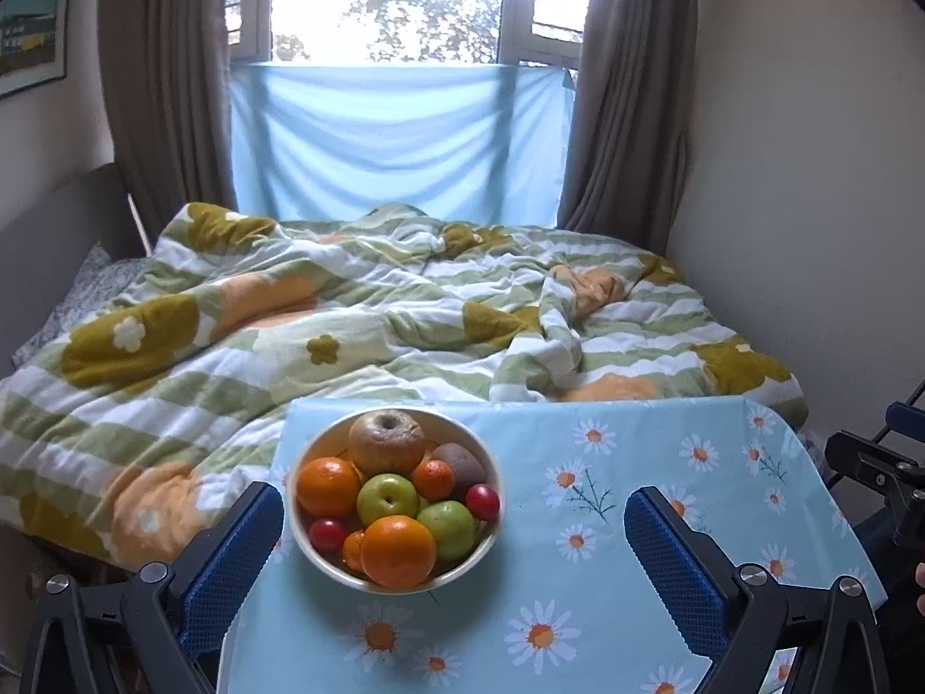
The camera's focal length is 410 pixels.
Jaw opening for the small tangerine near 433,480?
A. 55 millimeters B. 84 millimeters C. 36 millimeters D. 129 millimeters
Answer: C.
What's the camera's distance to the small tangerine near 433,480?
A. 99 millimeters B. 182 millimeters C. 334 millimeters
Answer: C.
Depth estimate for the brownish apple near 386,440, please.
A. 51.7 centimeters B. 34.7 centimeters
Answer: B.
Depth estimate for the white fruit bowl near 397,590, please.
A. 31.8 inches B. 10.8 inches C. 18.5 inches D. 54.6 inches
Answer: B.
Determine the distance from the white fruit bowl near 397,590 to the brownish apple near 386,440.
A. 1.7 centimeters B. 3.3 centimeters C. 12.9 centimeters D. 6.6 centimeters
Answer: C.
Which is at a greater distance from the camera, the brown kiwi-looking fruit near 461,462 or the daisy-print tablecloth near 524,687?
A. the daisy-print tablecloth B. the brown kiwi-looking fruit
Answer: B.
